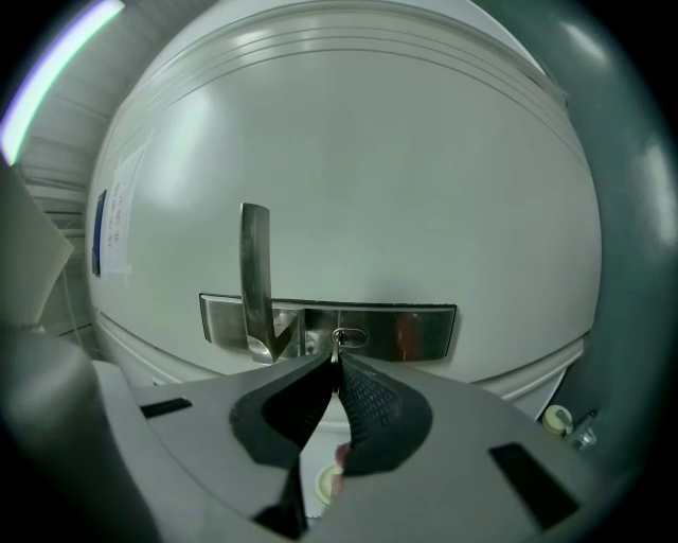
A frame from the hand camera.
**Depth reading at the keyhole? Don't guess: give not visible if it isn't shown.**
0.165 m

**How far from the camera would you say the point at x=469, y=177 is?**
0.154 m

